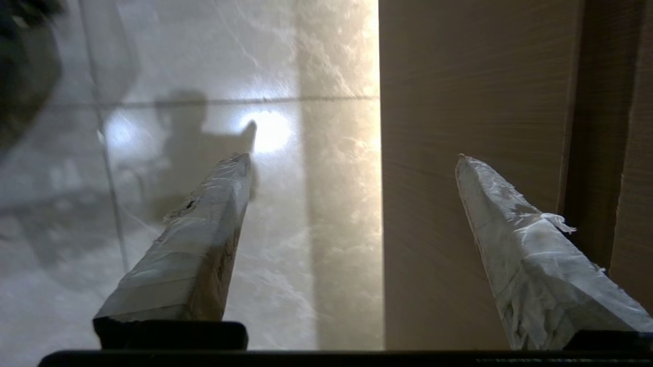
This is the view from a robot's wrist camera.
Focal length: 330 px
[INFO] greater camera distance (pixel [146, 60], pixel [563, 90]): pixel [146, 60]
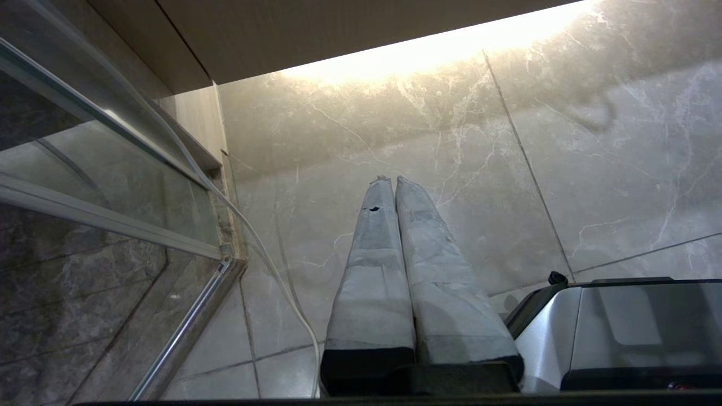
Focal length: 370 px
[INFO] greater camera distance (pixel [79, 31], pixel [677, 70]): pixel [677, 70]
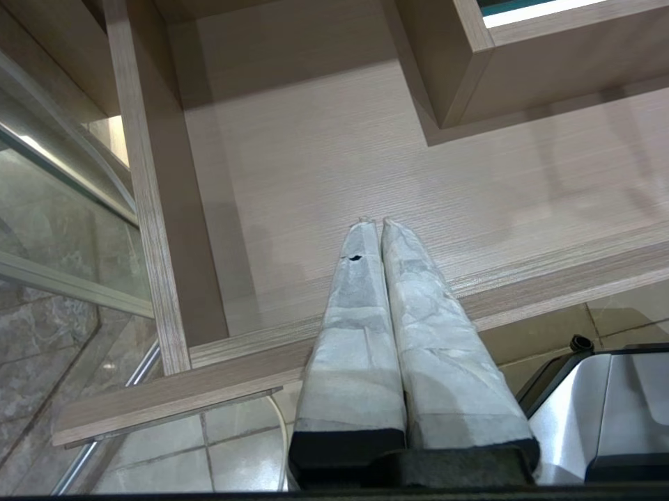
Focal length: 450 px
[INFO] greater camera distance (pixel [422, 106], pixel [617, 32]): pixel [422, 106]
